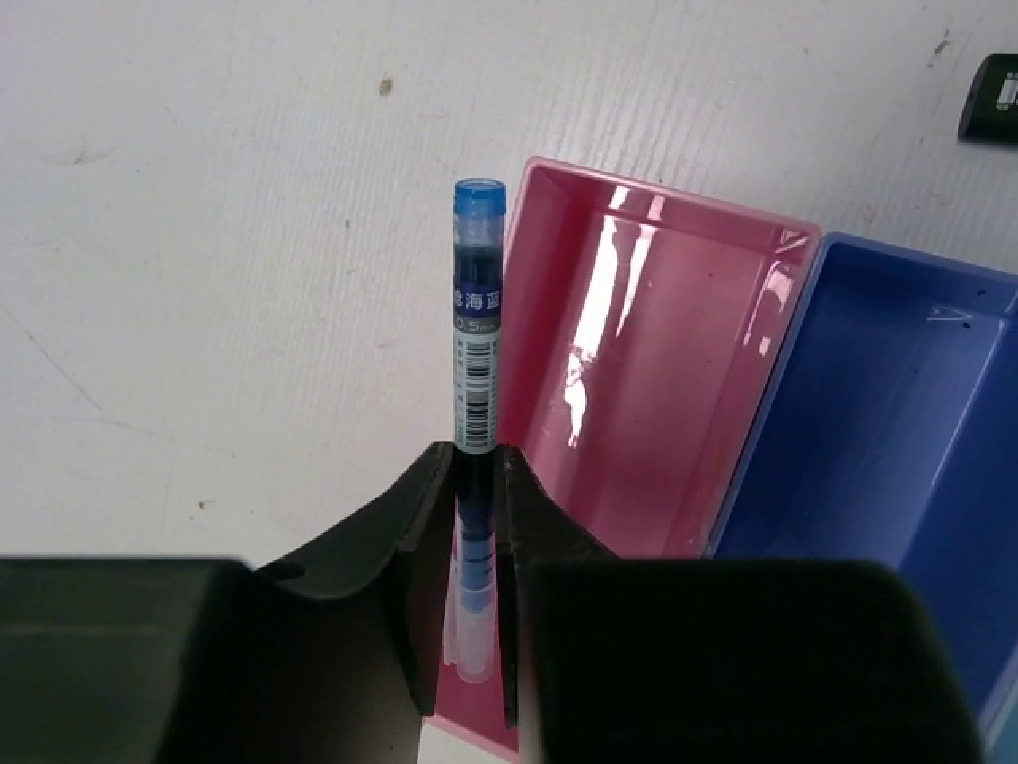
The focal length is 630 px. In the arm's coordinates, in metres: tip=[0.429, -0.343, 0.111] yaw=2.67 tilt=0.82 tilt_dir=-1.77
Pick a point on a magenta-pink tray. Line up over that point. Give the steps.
Magenta-pink tray: pixel (652, 295)
Going straight down, the gripper lands at: (553, 408)
Error right in the image ≈ 0.036 m
Error up in the image ≈ 0.043 m
Image right, in the arm's axes = (cos(yaw), sin(yaw)) = (cos(2.67), sin(2.67)) = (-0.891, 0.454)
Image up, in the arm's axes = (-sin(yaw), cos(yaw)) = (-0.454, -0.891)
Move = error right × image right + error up × image up = 0.036 × (-0.891, 0.454) + 0.043 × (-0.454, -0.891) = (-0.052, -0.022) m
Goal = tip + move = (0.429, -0.343) + (-0.052, -0.022) = (0.377, -0.365) m
Distance to move = √((-0.052)² + (-0.022)²) = 0.056 m
Lined up to begin with (within 0.02 m)? 0.056 ≥ 0.02, so no
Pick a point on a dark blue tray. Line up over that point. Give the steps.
Dark blue tray: pixel (882, 449)
Going straight down, the gripper lands at: (553, 408)
Error right in the image ≈ 0.112 m
Error up in the image ≈ -0.009 m
Image right, in the arm's axes = (cos(yaw), sin(yaw)) = (cos(2.67), sin(2.67)) = (-0.891, 0.454)
Image up, in the arm's axes = (-sin(yaw), cos(yaw)) = (-0.454, -0.891)
Move = error right × image right + error up × image up = 0.112 × (-0.891, 0.454) + (-0.009) × (-0.454, -0.891) = (-0.096, 0.059) m
Goal = tip + move = (0.429, -0.343) + (-0.096, 0.059) = (0.333, -0.284) m
Distance to move = √((-0.096)² + 0.059²) = 0.113 m
Lined up to begin with (within 0.02 m)? 0.113 ≥ 0.02, so no
